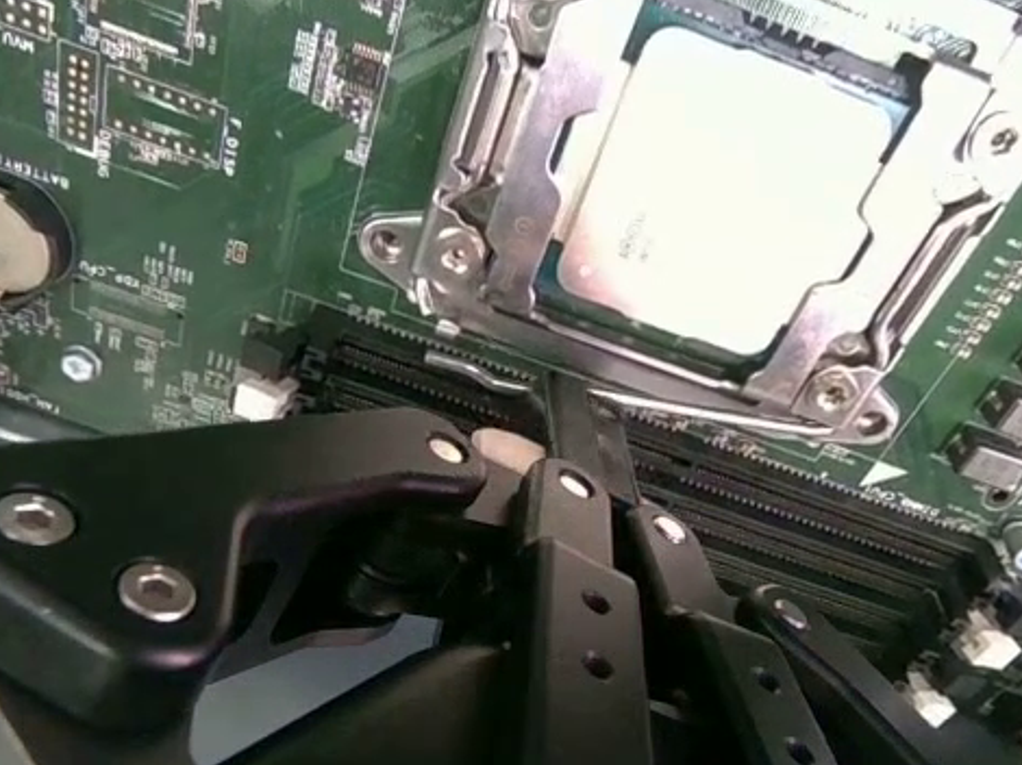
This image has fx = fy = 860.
the cpu at (738,159)_width: 4.5 cm
3D dist the socket at (468,181) to the cpu at (738,159): 4.2 cm
